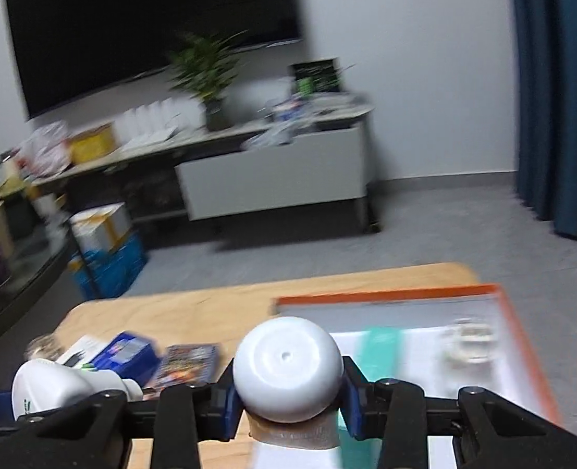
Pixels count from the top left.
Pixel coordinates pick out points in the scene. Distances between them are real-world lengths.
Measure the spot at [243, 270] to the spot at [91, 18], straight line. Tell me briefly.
About 1.3 metres, straight-line.
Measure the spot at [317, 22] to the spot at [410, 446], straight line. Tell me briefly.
About 1.6 metres, straight-line.
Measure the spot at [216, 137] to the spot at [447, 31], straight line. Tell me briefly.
About 1.0 metres, straight-line.
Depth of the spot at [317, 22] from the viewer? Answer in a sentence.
It's 1.4 metres away.
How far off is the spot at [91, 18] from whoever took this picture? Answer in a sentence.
The depth is 1.4 metres.
